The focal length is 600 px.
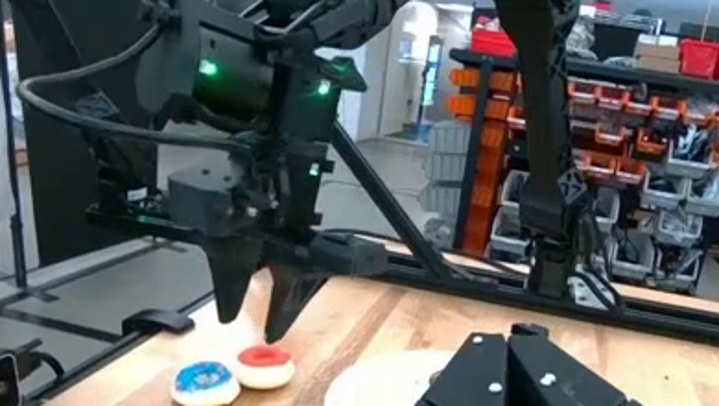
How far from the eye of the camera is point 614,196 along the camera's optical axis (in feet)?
6.690

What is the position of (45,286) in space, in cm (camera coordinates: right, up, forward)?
(-132.9, -36.6, 274.5)

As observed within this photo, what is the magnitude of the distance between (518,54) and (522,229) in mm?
226

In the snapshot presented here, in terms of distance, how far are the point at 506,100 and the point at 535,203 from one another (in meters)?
1.895

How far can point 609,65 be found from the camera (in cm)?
212.2

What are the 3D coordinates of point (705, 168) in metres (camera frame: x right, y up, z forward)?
(1.216, 0.125, 1.963)

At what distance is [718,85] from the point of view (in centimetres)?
194.5

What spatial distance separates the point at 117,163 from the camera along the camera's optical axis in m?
0.887

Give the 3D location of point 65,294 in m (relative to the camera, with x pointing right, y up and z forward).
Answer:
(-1.250, -0.400, 2.748)

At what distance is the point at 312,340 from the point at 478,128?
2107 mm

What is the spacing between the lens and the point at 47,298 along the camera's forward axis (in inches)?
105.82

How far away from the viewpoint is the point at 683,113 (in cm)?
197.1

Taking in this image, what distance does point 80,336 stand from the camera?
2.377 m

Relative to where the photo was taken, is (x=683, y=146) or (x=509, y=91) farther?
(x=509, y=91)

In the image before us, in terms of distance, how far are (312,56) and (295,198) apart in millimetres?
100

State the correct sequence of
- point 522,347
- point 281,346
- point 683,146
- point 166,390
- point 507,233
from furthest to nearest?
point 507,233 → point 683,146 → point 281,346 → point 166,390 → point 522,347

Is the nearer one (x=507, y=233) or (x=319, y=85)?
(x=319, y=85)

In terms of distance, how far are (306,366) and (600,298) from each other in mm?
383

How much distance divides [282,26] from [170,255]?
311.3 centimetres

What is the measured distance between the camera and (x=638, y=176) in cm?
197.5

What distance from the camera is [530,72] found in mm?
615

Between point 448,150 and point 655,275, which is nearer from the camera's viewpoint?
point 655,275

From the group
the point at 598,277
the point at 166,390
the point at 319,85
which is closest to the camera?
the point at 319,85
